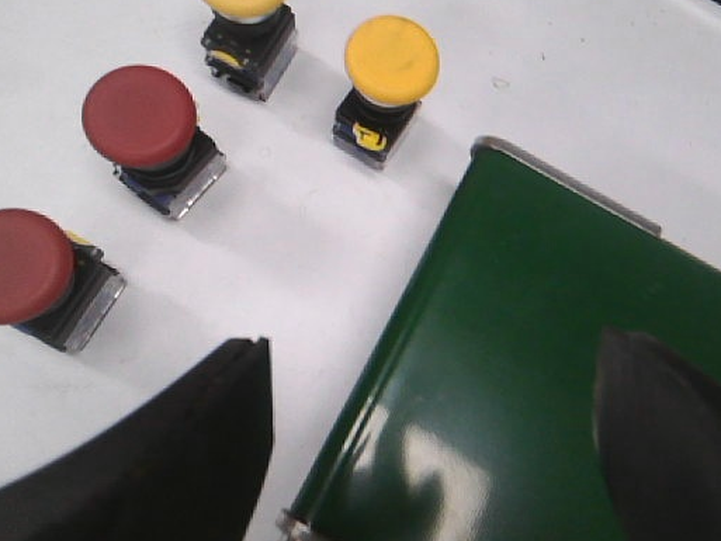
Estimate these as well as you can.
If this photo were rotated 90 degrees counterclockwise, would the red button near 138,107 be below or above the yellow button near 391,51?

below

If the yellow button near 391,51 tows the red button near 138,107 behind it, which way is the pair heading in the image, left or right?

right

